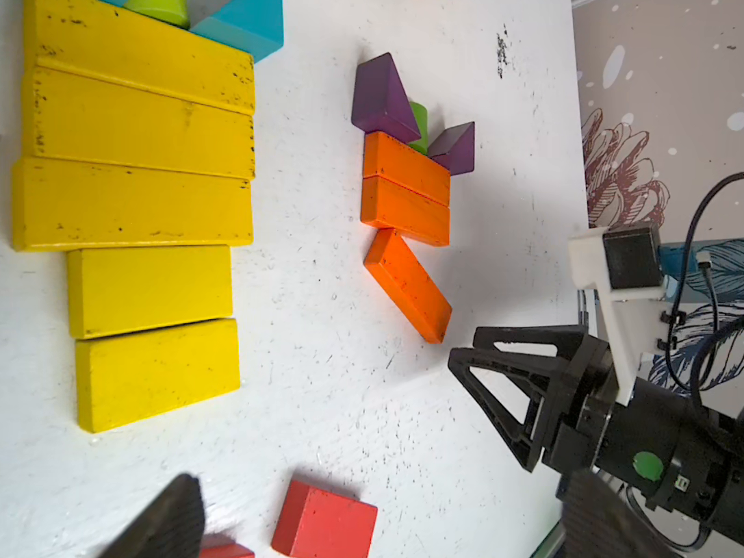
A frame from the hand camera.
**Is the purple triangle near [382, 109]'s width bigger than 0.084 m?**
no

**Estimate the distance from the camera to the purple triangle near [382, 109]. Measure in meters.**
0.289

